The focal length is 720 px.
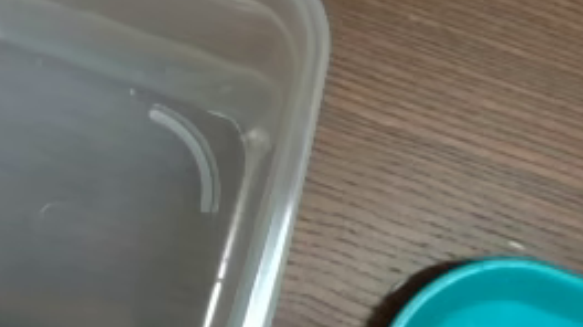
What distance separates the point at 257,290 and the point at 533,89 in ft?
0.421

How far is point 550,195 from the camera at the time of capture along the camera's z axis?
26.3 cm

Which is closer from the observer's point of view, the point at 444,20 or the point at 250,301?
the point at 250,301

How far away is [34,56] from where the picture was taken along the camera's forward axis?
254 millimetres

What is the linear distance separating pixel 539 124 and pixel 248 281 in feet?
0.407

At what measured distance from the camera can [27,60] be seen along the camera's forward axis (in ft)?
0.831

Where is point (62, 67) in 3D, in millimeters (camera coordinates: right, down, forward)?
(-76, -31, 254)

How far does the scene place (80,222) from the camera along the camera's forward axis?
244 mm

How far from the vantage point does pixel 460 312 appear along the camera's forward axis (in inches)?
9.77

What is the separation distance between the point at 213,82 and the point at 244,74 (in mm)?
11

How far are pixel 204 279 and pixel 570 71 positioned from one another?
0.158 m

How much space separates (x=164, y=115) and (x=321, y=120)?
0.055 meters

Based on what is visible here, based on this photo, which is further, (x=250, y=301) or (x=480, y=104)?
(x=480, y=104)

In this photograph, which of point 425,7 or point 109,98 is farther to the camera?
point 425,7

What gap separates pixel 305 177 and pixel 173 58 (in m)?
0.061

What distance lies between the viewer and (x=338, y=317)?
0.249 metres

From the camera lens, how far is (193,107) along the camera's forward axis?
0.834ft

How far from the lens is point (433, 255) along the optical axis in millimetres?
256

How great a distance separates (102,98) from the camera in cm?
25.3

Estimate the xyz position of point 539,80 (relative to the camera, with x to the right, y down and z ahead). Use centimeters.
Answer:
(9.4, -3.1, 27.2)

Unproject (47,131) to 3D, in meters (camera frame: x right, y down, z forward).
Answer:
(-0.081, -0.010, 0.249)
